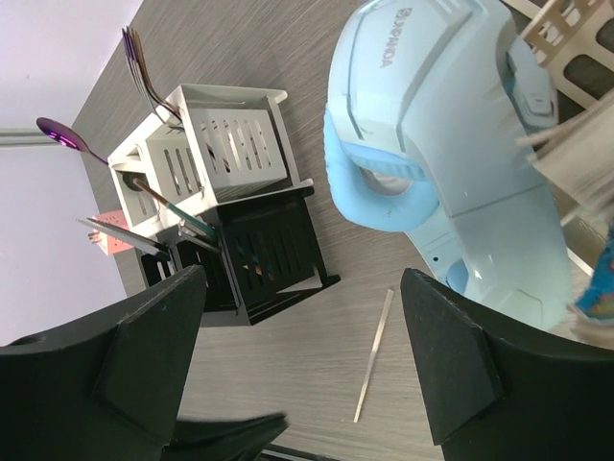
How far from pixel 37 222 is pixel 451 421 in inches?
36.15

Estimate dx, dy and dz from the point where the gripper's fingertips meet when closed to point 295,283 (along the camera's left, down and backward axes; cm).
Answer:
(1.0, 3.7, -23.6)

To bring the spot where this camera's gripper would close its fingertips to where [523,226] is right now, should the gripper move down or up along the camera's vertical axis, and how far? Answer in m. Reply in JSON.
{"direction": "up", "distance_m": 0.019}

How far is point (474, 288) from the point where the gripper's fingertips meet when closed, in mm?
75

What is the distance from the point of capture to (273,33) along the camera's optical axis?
15.93 inches

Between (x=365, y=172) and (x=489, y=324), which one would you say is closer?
(x=489, y=324)

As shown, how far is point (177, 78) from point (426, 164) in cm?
48.9

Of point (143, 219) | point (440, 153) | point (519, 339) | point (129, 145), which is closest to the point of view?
point (519, 339)

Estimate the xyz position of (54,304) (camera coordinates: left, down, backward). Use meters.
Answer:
(0.524, 0.154, -0.765)

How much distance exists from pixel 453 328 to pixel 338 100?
0.126 m

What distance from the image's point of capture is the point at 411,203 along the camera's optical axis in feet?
0.947

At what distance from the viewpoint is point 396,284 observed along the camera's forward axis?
37.0 centimetres

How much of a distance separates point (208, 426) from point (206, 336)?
36.2cm

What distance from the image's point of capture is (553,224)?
0.144 meters

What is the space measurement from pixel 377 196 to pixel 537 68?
0.149m

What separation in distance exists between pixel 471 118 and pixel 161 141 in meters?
0.323

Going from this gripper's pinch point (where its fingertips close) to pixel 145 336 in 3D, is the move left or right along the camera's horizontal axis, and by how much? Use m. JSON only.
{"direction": "left", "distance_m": 0.039}

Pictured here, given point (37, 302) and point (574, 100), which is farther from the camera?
point (37, 302)

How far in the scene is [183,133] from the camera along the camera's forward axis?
1.303ft

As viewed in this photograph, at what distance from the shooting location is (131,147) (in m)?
0.396

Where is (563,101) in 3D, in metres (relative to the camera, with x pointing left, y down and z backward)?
(-0.173, -0.087, -0.252)

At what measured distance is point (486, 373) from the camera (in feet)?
0.261

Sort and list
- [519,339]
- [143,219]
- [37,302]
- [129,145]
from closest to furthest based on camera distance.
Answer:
[519,339]
[129,145]
[143,219]
[37,302]

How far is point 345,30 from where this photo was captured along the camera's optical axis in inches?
8.15

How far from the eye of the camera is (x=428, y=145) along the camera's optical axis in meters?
0.153

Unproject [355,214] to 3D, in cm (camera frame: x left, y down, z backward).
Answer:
(-3.7, -1.2, -29.6)

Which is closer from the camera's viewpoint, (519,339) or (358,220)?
(519,339)
